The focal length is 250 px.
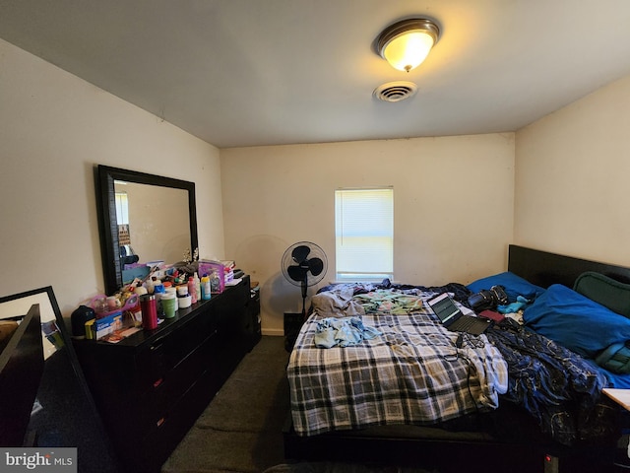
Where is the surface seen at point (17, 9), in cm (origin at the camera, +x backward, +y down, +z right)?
(-103, -93, -122)

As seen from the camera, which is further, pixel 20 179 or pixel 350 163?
pixel 350 163

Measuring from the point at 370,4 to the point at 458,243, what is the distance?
102 inches

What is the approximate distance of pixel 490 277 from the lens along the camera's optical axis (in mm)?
2607

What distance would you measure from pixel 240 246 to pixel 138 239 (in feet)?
4.60

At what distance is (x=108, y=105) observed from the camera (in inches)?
67.1

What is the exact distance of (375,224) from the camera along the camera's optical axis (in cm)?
305

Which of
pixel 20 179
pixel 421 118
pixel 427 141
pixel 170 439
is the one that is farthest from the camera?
pixel 427 141

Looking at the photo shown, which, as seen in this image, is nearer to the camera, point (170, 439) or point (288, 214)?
point (170, 439)

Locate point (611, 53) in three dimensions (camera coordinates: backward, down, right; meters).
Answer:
(-1.41, -1.03, 1.67)

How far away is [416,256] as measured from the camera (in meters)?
2.99

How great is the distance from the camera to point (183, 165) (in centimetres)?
249

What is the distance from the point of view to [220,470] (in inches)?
58.7

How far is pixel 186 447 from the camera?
5.38ft

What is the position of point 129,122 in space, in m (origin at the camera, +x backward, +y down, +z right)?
(-1.87, -0.85, -1.39)

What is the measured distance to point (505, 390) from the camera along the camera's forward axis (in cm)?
130

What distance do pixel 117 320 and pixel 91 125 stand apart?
1.24 meters

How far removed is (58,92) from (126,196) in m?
0.66

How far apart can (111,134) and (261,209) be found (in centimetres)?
166

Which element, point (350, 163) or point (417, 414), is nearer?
point (417, 414)

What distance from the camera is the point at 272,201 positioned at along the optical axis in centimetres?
315

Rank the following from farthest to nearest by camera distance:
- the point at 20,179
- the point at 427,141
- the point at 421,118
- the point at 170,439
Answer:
the point at 427,141, the point at 421,118, the point at 170,439, the point at 20,179

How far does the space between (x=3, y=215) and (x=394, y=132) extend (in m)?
2.97
